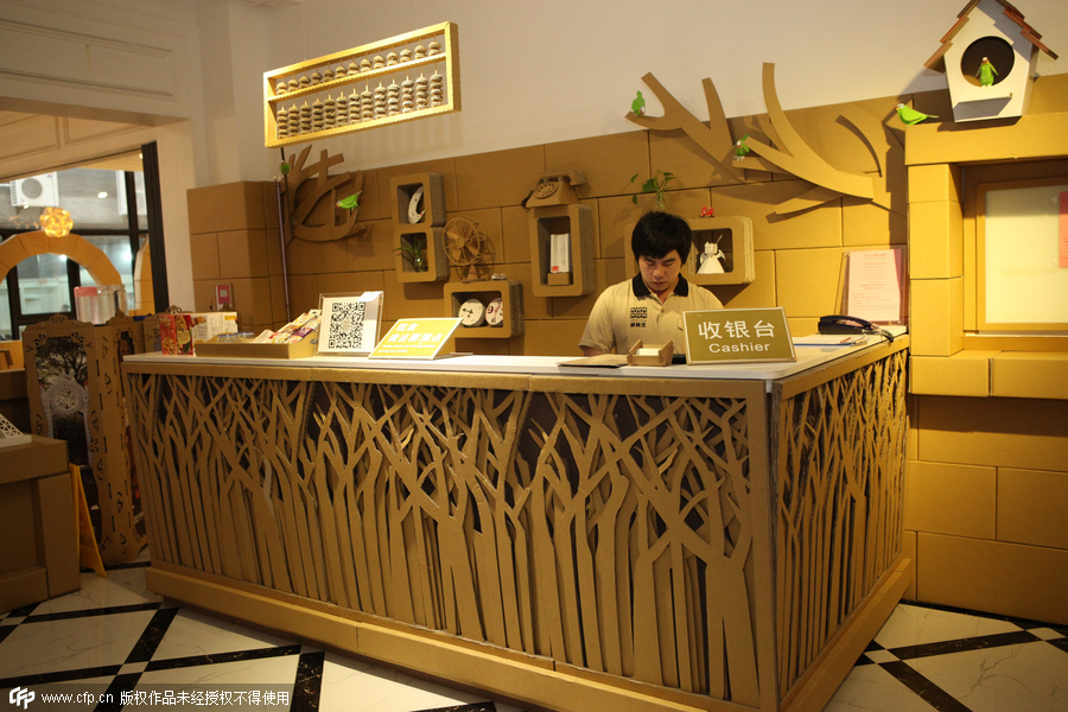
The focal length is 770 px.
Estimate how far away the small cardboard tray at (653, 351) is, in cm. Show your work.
Opposite edges: (628, 352), (673, 353)
Physical span parallel to the image plane ~ 12.8 cm
Span in pixels = sqrt((673 - 628)**2 + (353 - 352)**2) = 45 px
Depth = focal length * physical span / span in pixels = 770 * 12.8 / 45 = 219.0 cm
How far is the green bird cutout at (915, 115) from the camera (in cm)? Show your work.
Opposite edges: (897, 104), (936, 118)
Physical span parallel to the image plane ~ 16.6 cm
Span in pixels = sqrt((936 - 897)**2 + (118 - 104)**2) = 41 px
Depth = focal length * physical span / span in pixels = 770 * 16.6 / 41 = 311.8 cm
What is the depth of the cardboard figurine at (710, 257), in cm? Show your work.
Opposite edges: (710, 242), (710, 274)
Physical span parallel to the image plane ~ 14.9 cm
Span in pixels = 274 - 242 = 32 px
Depth = focal length * physical span / span in pixels = 770 * 14.9 / 32 = 358.5 cm
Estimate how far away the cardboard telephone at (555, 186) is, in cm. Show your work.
Opposite edges: (524, 204), (585, 179)
Physical span parallel to the image plane ~ 34.3 cm
Span in pixels = sqrt((585 - 524)**2 + (204 - 179)**2) = 66 px
Depth = focal length * physical span / span in pixels = 770 * 34.3 / 66 = 400.2 cm
